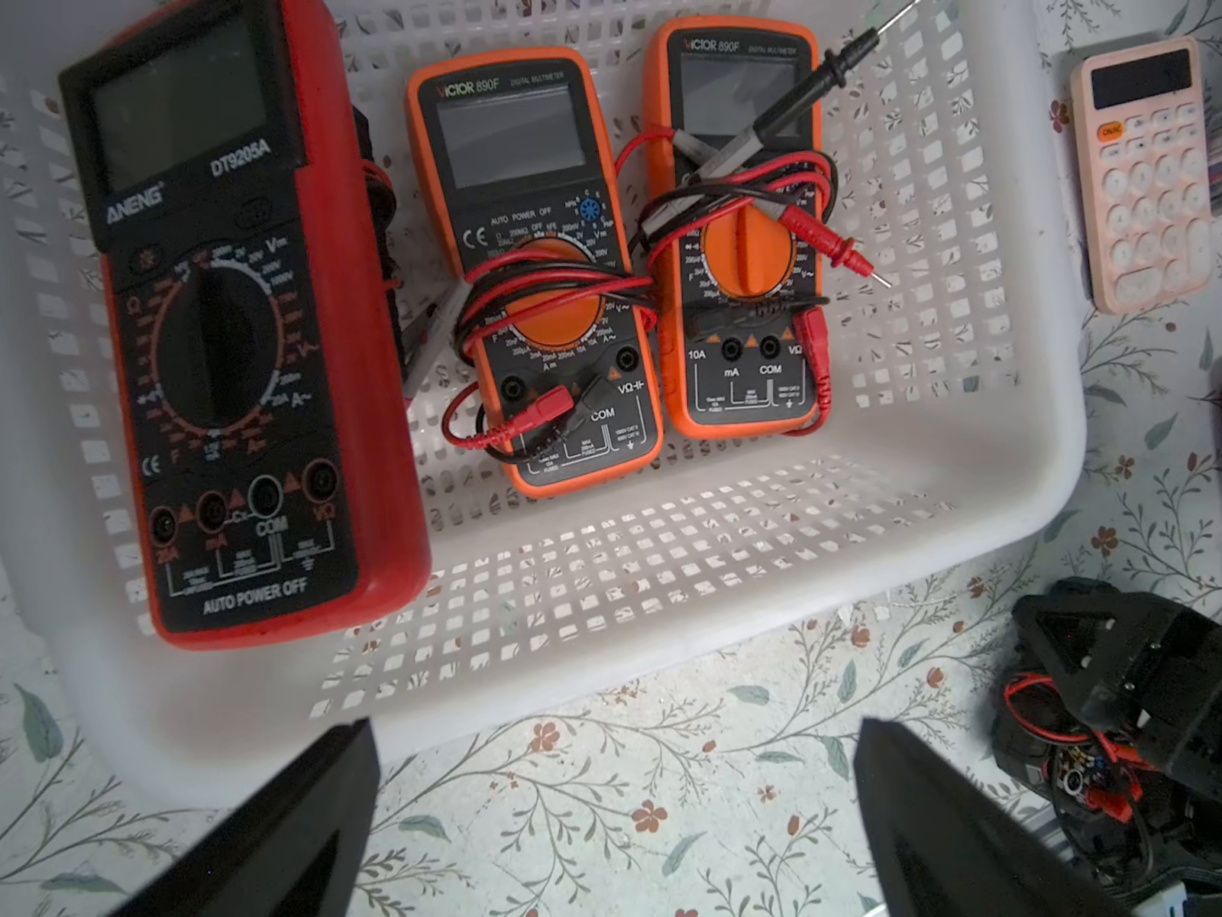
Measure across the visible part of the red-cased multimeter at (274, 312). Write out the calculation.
Physical size ≈ 8.7 cm
Endpoints: (113, 341), (390, 293)
Size in pixels = √((390 − 113)² + (341 − 293)²) = 281 px
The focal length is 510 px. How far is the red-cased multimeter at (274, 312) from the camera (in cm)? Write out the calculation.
Depth = focal length × physical size / size in pixels = 510 × 8.7 / 281 = 15.8 cm
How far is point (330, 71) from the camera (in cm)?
15.7
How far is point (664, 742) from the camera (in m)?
0.280
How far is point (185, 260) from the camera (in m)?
0.153
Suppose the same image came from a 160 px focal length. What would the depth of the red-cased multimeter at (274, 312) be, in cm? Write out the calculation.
Depth = focal length × physical size / size in pixels = 160 × 8.7 / 281 = 5.0 cm
